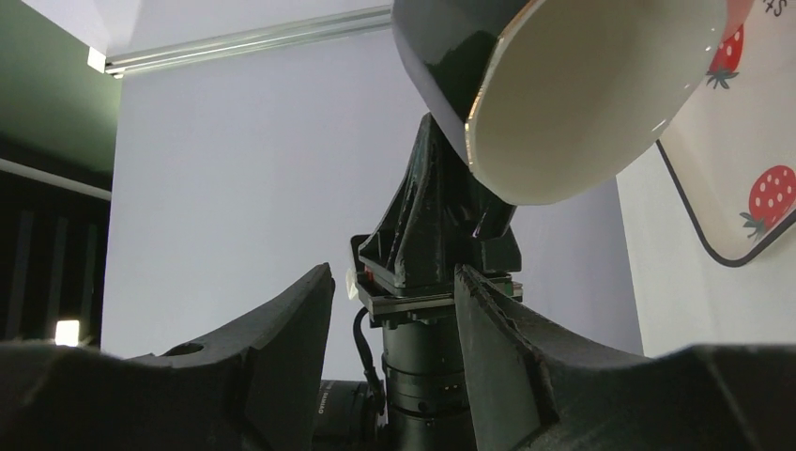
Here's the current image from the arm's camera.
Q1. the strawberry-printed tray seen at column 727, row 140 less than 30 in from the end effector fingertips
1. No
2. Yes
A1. 2. Yes

